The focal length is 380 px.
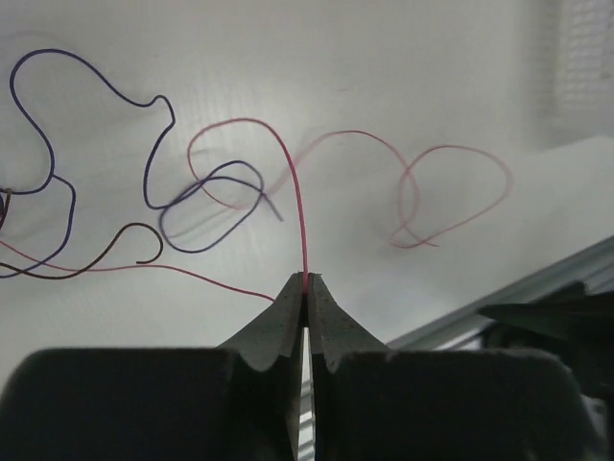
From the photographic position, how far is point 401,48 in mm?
322

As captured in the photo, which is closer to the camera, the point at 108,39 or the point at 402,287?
the point at 108,39

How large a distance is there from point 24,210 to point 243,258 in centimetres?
15.3

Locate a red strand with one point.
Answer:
(300, 206)

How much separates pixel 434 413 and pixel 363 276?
1.150ft

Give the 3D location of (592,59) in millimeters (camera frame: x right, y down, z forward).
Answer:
(313, -196, 412)

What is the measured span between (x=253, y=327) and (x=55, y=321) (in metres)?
0.245

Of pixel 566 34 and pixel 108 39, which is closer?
pixel 108 39

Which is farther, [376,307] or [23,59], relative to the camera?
[376,307]

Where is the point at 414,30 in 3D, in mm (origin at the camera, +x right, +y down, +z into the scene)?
(91, -178, 322)

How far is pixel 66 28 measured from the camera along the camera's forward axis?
0.222 m

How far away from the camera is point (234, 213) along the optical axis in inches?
11.82

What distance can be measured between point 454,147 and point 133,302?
0.327m

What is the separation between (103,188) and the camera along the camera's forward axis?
25.5 cm

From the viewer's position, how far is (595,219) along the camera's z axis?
536mm

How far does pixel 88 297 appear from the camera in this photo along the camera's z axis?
0.271 m

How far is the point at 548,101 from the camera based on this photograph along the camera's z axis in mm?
420

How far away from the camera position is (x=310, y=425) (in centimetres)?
6.1
